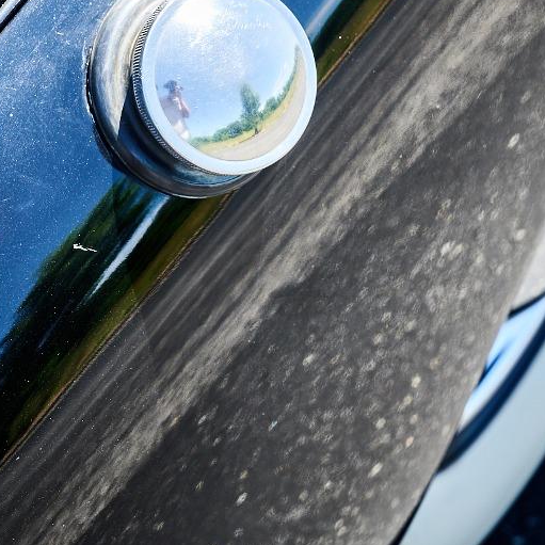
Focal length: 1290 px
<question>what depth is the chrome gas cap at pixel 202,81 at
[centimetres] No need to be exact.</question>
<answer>42 centimetres.</answer>
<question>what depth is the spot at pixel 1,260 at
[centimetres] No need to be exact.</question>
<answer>46 centimetres.</answer>
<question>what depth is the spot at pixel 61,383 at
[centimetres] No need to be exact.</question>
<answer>48 centimetres.</answer>
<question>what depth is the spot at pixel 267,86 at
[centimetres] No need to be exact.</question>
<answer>43 centimetres.</answer>
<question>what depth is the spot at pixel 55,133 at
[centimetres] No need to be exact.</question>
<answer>46 centimetres.</answer>
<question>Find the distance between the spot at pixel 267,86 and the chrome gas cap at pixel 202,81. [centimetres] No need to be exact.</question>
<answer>2 centimetres.</answer>
